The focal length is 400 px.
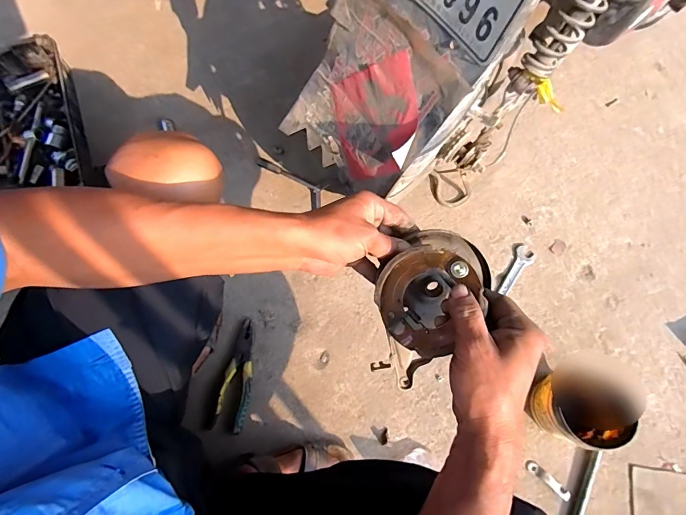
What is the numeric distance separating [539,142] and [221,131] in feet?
2.168

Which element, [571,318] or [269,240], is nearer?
[269,240]

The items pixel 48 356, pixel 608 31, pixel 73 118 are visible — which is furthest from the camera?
pixel 73 118

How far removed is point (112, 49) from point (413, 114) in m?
0.766

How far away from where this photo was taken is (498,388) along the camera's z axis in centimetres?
30.3

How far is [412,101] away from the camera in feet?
1.394

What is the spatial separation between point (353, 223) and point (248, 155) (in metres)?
0.506

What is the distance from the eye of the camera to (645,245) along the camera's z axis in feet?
2.538

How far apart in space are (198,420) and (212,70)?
2.283 feet

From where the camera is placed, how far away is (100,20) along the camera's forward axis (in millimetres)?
865

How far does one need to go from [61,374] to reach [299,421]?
0.378m

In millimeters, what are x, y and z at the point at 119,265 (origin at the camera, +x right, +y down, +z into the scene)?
(-193, 7, 342)

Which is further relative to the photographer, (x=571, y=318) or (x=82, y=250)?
(x=571, y=318)

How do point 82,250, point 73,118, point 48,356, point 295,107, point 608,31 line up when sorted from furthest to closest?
1. point 73,118
2. point 608,31
3. point 295,107
4. point 48,356
5. point 82,250

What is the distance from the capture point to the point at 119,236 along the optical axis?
32.6cm

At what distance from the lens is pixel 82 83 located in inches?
31.84

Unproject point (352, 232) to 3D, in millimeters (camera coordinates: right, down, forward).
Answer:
(9, -23, 362)

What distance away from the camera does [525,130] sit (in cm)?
83.5

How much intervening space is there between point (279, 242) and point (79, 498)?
0.727 feet

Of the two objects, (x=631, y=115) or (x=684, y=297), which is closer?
(x=684, y=297)

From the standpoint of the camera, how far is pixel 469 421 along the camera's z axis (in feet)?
1.013

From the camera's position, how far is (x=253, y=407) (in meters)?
0.667

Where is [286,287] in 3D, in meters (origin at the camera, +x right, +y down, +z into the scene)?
(-0.103, 0.056, 0.725)
